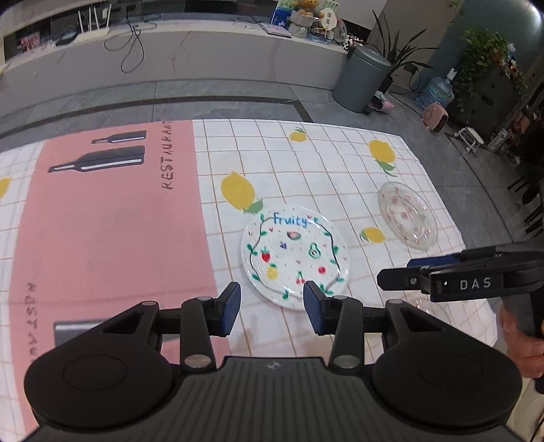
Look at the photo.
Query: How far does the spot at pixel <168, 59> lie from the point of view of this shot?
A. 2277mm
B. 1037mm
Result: B
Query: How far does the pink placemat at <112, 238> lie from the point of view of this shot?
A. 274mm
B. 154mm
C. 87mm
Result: A
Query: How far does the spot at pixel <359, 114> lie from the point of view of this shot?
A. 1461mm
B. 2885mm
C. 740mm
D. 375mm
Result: A
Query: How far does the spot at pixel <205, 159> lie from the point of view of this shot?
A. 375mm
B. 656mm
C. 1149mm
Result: A
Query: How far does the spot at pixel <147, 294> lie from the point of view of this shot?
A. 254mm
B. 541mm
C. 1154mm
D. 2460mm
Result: A
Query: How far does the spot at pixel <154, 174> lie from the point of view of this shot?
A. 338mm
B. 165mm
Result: A
